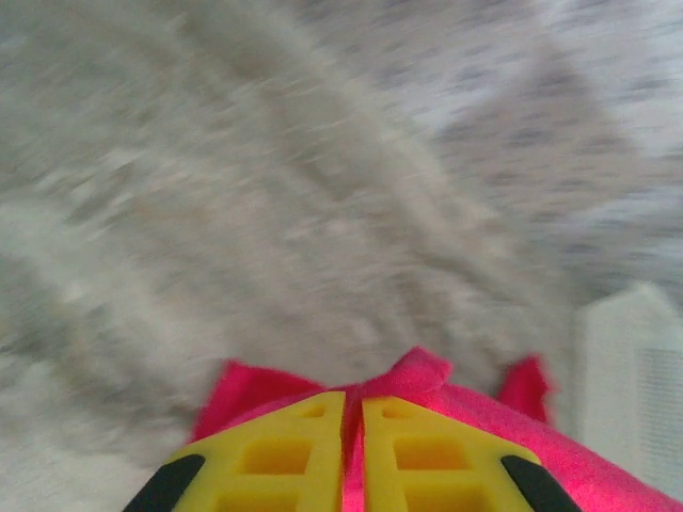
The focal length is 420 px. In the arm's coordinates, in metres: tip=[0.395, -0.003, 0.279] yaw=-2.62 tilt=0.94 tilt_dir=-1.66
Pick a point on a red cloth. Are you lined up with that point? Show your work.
Red cloth: at (248, 392)
Going straight down, the gripper lands at: (122, 386)
Gap right in the image ~ 0.094 m
Gap up in the image ~ -0.005 m
Image right, in the arm's axes = (cos(yaw), sin(yaw)) = (cos(-2.62), sin(-2.62)) = (-0.867, -0.498)
Image up, in the arm's axes = (-sin(yaw), cos(yaw)) = (0.498, -0.867)
Move = gap right * image right + gap up * image up = 0.094 * (-0.867, -0.498) + (-0.005) * (0.498, -0.867) = (-0.084, -0.042) m
Target = tip + move = (0.395, -0.003) + (-0.084, -0.042) = (0.311, -0.045) m
Length of the move = sqrt((-0.084)**2 + (-0.042)**2) = 0.094 m
Lined up (within 0.02 m)? 0.094 >= 0.02, so no
